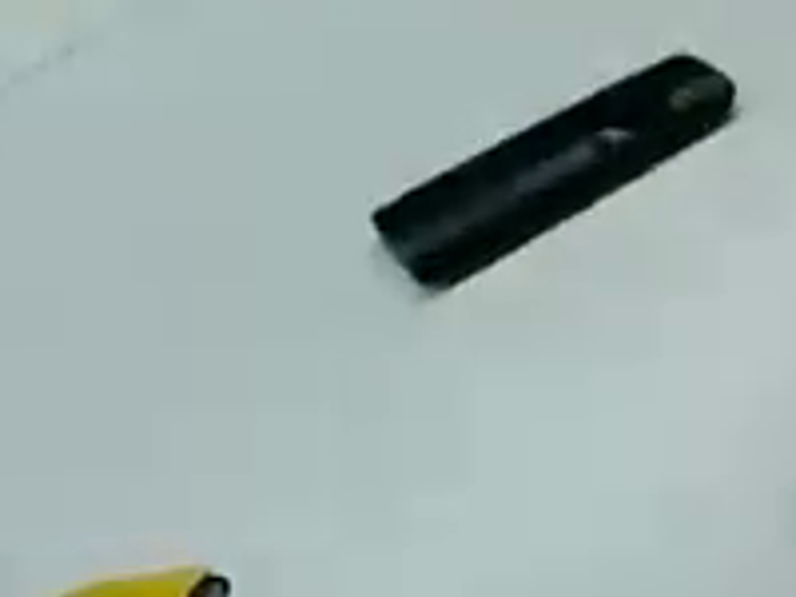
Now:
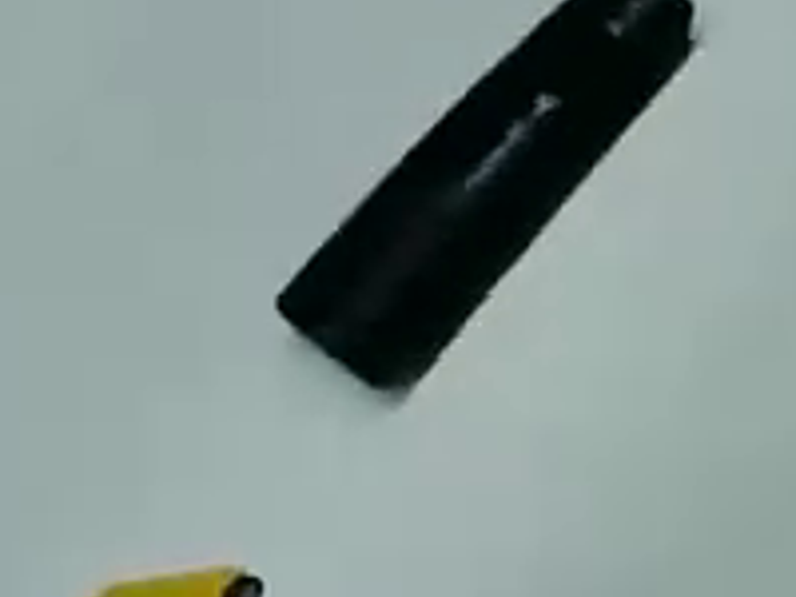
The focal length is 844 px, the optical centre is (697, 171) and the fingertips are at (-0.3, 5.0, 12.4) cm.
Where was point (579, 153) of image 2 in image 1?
[625, 169]
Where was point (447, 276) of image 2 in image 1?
[506, 226]
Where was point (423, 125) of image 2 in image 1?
[519, 135]
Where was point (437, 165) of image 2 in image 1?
[520, 154]
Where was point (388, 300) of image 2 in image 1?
[454, 230]
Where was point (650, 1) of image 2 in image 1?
[705, 87]
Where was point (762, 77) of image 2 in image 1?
[785, 150]
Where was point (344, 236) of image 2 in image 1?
[437, 187]
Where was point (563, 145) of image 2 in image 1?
[614, 162]
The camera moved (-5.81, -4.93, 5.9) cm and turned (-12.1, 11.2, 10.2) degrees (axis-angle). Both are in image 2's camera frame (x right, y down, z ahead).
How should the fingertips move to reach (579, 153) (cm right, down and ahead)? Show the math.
In image 1: (625, 169)
Lens distortion: small
Corrected for the turn = (625, 169) rotated by (12.1, -11.2, -10.2) degrees = (435, 14)
Parallax in x = 435 - 579 = -144 px
Pixels from centre = 435 - 697 = -262 px
Depth = (focal length · move right - pixels from centre · move ahead) / parallax = (844 · (-5.81) - (-262) · 5.9) / (-144) = (-4903.64 - (-1545.8)) / (-144) = -3357.84 / (-144) = 23.3 cm
Right of the camera = (x - centre x) · depth / focal length = (579 - 697) · 23.3 / 844 = -3.3 cm
Down from the camera = (y - centre y) · depth / focal length = (153 - 171) · 23.3 / 844 = -0.5 cm
From the fingertips = (right, down, depth) - fingertips = (-3.3, -0.5, 23.3) - (-0.3, 5.0, 12.4) = (-3.0, -5.5, 10.9) cm
Between the fingers? no
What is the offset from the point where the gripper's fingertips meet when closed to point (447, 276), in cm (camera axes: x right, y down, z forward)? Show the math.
In image 1: (506, 226)
Lens distortion: small
Corrected for the turn = (506, 226) rotated by (12.1, -11.2, -10.2) degrees = (319, 96)
Parallax in y = 96 - 276 = -180 px
Pixels from centre = 96 - 171 = -75 px
Depth = (focal length · move down - pixels from centre · move ahead) / parallax = (844 · (-4.93) - (-75) · 5.9) / (-180) = (-4160.92 - (-442.5)) / (-180) = -3718.42 / (-180) = 20.7 cm
Right of the camera ≈ -6.4 cm
Down from the camera ≈ 2.7 cm
From the fingertips = (right, down, depth) - fingertips = (-6.4, 2.7, 20.7) - (-0.3, 5.0, 12.4) = (-6.1, -2.3, 8.3) cm
Between the fingers? no
